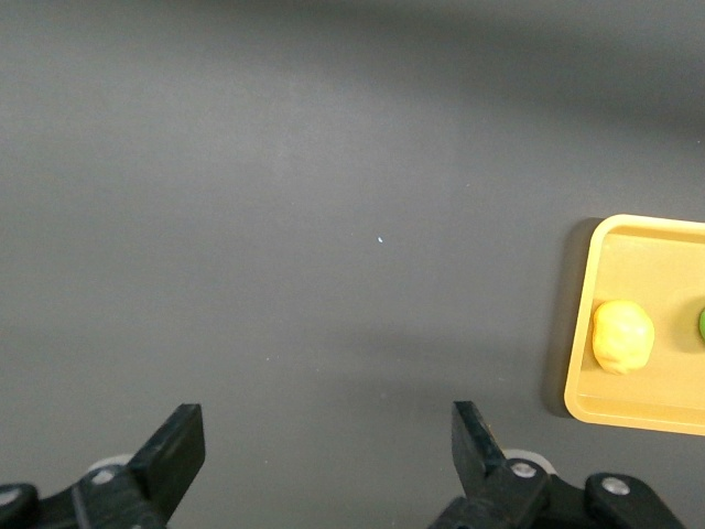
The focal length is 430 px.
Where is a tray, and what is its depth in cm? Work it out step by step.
Pixel: (644, 259)
Endpoints: (633, 427), (656, 218)
Size in the image = √((656 − 633)² + (427 − 218)²) = 210 px
Physical size ≈ 26.5 cm
Depth = focal length × physical size / size in the image = 430 × 26.5 / 210 = 54.3 cm
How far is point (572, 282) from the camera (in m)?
0.542
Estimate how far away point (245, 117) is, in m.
0.527
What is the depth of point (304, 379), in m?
0.563
